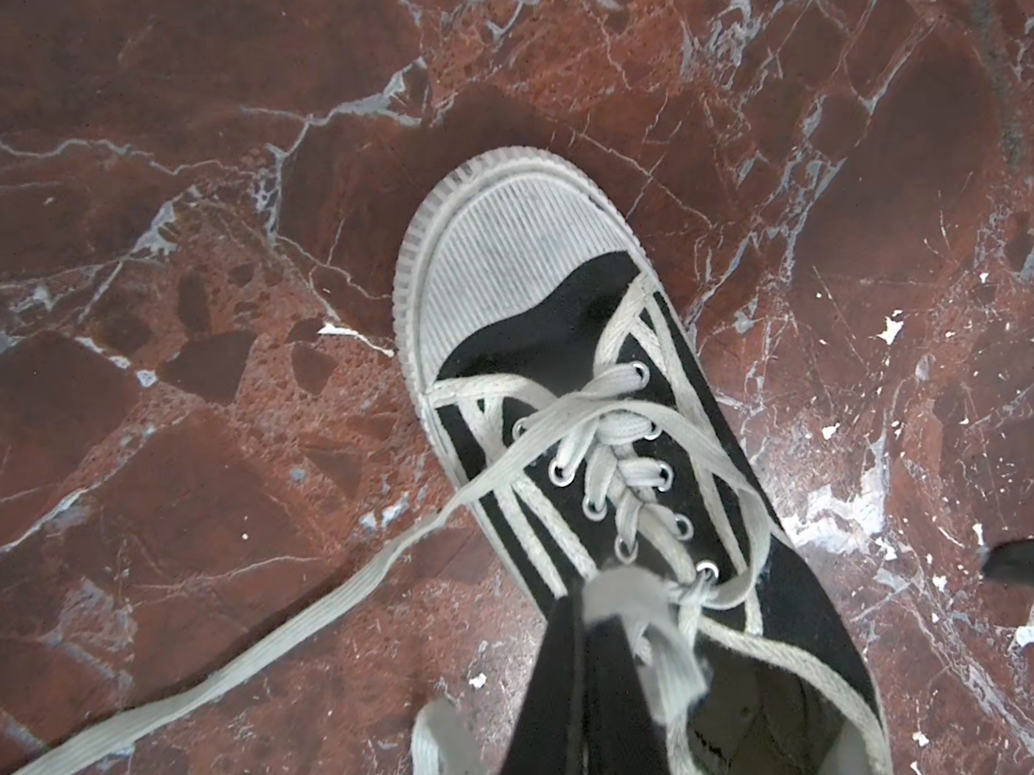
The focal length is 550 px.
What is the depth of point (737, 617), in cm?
16.1
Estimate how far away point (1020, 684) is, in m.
0.258
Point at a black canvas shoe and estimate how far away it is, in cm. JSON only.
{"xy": [592, 458], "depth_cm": 17.0}
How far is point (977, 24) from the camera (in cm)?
24.3
